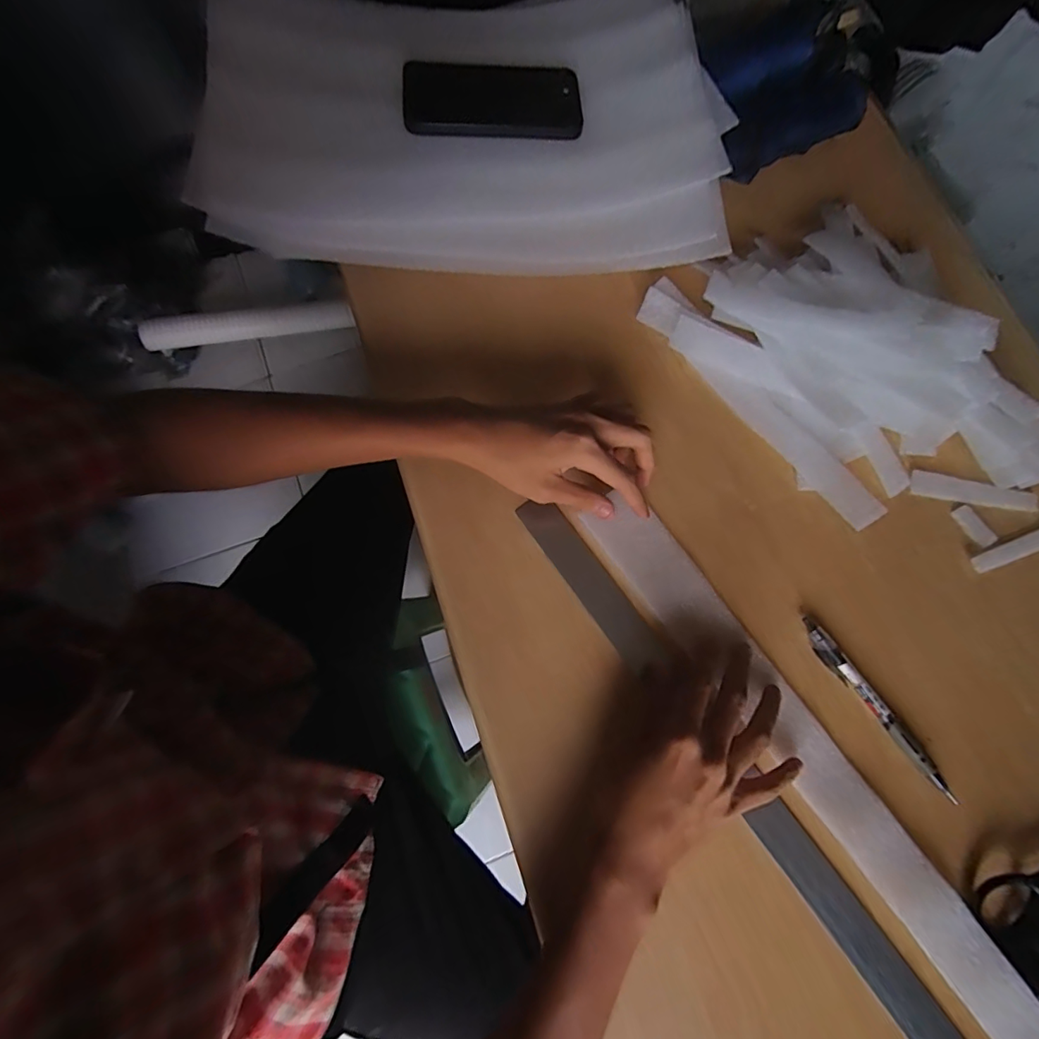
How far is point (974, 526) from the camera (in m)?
0.40
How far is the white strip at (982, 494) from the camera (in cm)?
40.5
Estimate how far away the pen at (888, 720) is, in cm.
35.4
